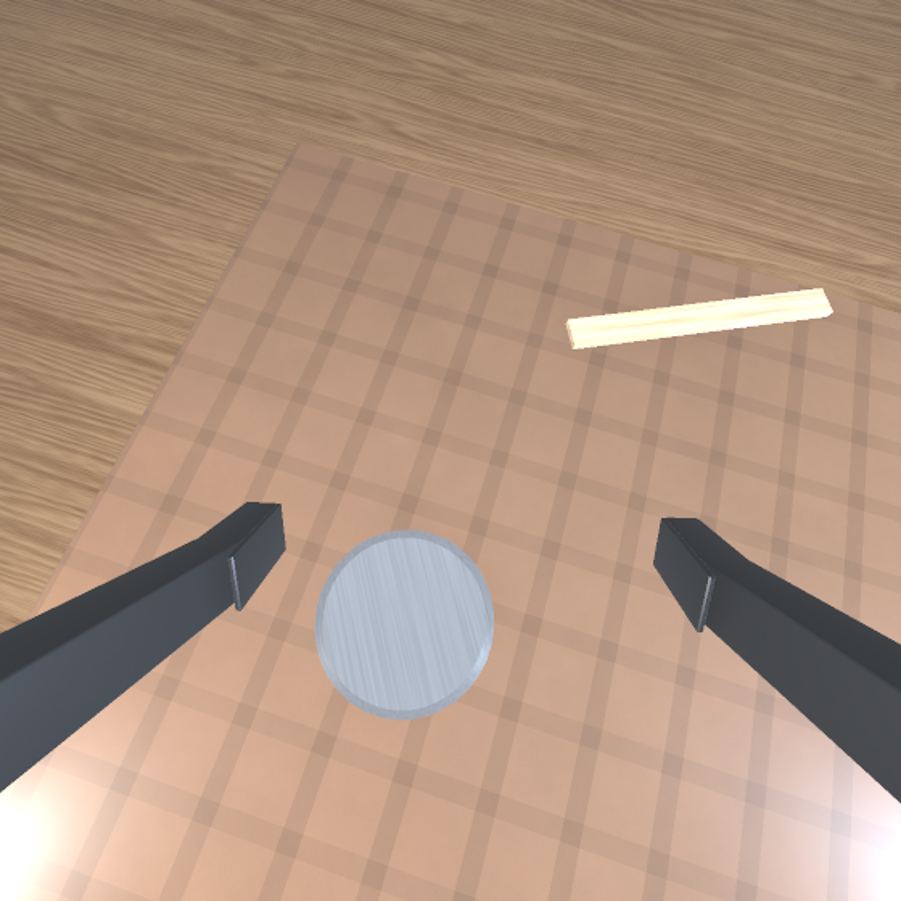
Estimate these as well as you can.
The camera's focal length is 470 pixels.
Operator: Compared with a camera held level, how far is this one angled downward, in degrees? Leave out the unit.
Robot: 72
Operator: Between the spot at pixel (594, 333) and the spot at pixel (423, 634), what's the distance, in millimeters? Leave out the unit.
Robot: 260
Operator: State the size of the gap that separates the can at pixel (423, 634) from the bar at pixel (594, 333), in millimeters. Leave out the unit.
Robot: 184
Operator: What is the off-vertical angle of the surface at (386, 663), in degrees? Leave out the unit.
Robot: 90
